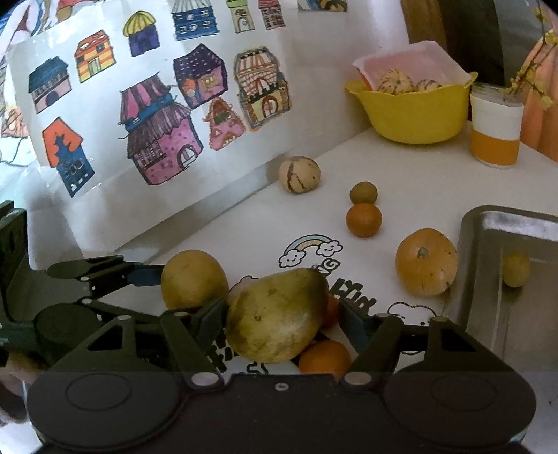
**Question:** Is the metal tray near (488,314) at less than 7 centimetres from the camera? (yes/no)
**Answer:** no

**Question:** Distance of the speckled yellow-green pear near (274,319) from the lens? No need to be exact. Say it as you would aloud.
**Answer:** twelve centimetres

**Question:** Report the point-to-point distance between point (489,247) and the metal tray near (488,314). No need to be exact. Say it as you would aloud.
**Answer:** seven centimetres

